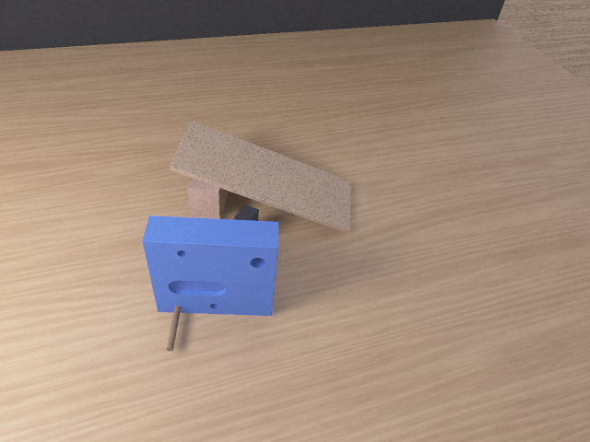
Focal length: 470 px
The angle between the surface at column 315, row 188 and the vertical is 73 degrees.
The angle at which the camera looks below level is 46 degrees.
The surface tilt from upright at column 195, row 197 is 0 degrees.
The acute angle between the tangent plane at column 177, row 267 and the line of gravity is 0 degrees.
